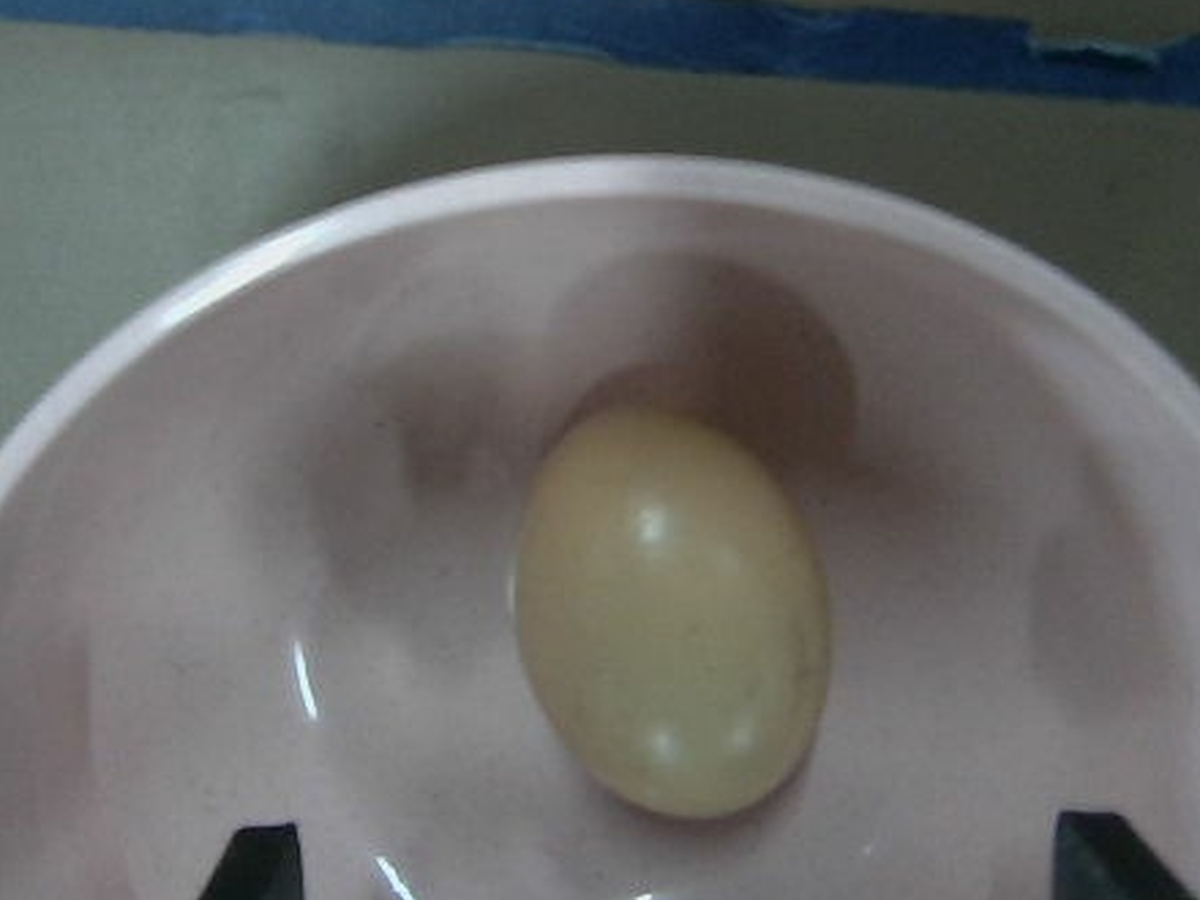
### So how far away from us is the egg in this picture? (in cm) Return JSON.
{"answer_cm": 16.0}

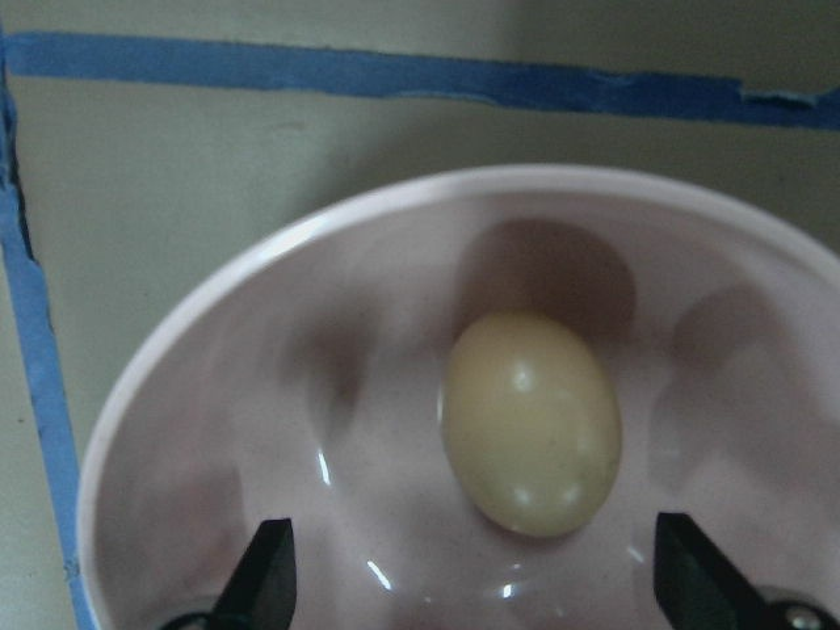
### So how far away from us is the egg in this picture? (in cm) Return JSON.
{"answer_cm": 13.5}

